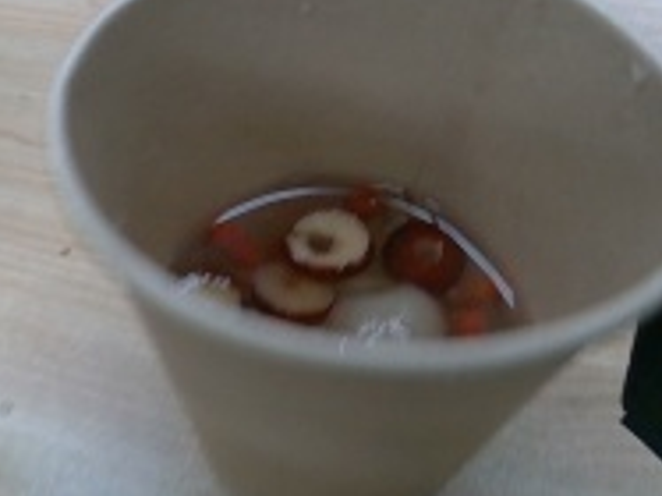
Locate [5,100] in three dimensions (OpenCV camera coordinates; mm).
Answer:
(-90, -41, 201)

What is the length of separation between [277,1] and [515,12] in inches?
1.45

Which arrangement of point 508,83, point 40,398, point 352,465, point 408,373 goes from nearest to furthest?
point 408,373
point 352,465
point 508,83
point 40,398

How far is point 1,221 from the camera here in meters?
0.18

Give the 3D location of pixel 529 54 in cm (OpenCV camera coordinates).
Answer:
(3.0, -3.0, 12.4)

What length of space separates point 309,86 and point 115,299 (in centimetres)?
6.7

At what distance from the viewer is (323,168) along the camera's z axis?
0.483 ft

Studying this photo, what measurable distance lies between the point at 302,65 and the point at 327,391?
0.07m

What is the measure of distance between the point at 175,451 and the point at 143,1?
8.5 cm

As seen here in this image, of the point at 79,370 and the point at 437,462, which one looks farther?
the point at 79,370

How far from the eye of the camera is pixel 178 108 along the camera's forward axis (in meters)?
0.12

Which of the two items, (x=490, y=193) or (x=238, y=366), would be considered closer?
(x=238, y=366)

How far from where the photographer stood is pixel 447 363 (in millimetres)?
78

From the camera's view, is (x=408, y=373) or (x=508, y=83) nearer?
(x=408, y=373)

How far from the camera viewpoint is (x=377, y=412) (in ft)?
0.29

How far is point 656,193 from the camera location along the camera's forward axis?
109 millimetres

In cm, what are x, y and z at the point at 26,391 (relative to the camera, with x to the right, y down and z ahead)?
(-6.3, 3.0, 15.2)

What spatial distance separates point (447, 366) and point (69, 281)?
0.12 meters

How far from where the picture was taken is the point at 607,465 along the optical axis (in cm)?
15.3

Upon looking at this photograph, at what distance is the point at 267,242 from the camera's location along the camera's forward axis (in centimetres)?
14.5

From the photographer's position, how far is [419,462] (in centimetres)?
10.8

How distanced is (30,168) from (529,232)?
0.404ft

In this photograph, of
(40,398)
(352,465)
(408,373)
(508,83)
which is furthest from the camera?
(40,398)
